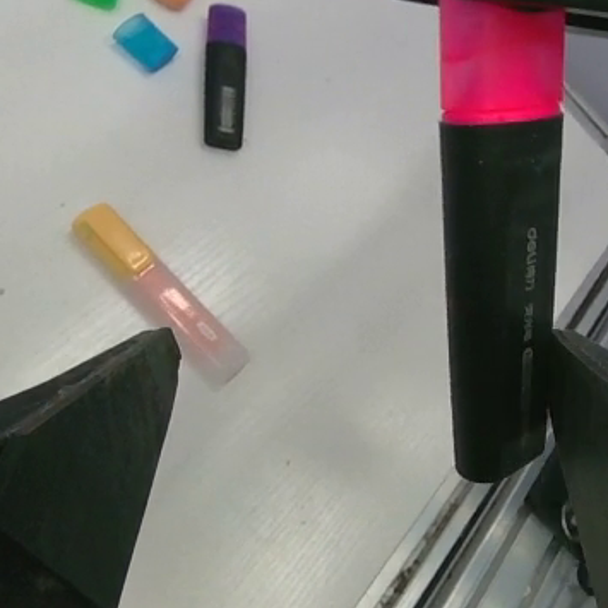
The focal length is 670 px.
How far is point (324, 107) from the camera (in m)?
0.474
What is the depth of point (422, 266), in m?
0.461
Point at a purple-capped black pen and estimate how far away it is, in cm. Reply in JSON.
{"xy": [226, 76], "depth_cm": 42.6}
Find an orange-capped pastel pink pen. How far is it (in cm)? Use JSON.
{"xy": [158, 290], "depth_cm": 35.5}
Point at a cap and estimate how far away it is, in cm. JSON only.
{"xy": [499, 57], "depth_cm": 11.6}
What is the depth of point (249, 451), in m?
0.358
